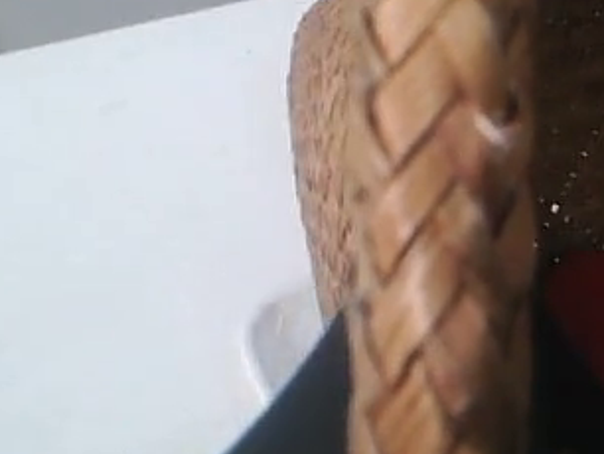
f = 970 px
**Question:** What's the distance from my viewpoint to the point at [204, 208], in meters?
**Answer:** 0.568 meters

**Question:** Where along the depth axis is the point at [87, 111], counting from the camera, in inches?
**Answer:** 24.5 inches

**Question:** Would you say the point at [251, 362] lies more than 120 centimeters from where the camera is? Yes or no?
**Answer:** no

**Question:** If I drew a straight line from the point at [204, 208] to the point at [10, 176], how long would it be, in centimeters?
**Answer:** 11.1 centimeters

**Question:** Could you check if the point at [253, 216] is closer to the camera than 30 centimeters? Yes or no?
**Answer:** no

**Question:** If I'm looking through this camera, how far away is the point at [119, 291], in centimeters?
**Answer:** 52.6 centimeters

